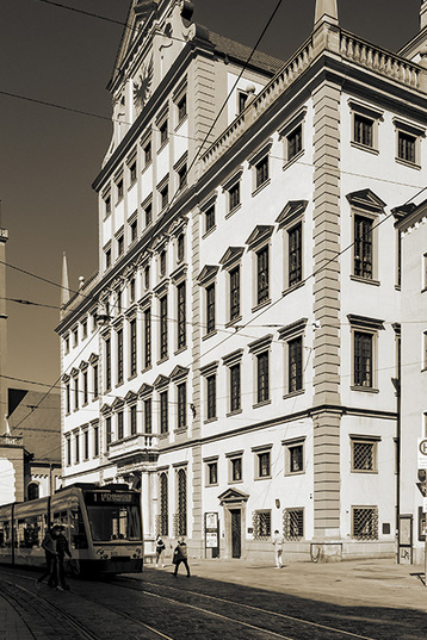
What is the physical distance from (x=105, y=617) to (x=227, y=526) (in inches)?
950

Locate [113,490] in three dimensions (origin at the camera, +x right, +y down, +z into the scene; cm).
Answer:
(-304, 517, 2668)

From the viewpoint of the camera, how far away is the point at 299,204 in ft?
111

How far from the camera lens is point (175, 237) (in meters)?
47.3

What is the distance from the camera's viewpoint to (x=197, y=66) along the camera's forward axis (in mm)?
43801

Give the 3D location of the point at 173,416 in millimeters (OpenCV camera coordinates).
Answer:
(-2145, 5126, 46668)

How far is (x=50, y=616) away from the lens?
16262 mm

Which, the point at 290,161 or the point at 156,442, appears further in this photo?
the point at 156,442

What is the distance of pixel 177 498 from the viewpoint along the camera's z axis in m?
45.9

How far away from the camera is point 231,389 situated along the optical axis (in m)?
40.2

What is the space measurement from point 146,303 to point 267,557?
20900 mm

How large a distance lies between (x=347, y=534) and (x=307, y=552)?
1654 millimetres

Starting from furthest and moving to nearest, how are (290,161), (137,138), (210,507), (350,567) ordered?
(137,138) > (210,507) > (290,161) > (350,567)

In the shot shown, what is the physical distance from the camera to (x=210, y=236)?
141ft

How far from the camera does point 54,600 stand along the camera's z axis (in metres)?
20.0

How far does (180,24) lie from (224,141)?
1084cm

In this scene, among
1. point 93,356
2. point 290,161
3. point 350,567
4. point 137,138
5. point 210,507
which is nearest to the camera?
point 350,567

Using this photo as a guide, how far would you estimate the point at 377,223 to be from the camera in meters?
34.4

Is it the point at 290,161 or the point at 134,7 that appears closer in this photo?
the point at 290,161

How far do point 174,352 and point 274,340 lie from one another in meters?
11.8

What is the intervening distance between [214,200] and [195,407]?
1040 cm

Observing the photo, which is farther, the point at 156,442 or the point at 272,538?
the point at 156,442

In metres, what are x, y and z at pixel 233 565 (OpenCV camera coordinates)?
(0.76, 9.57, 34.56)
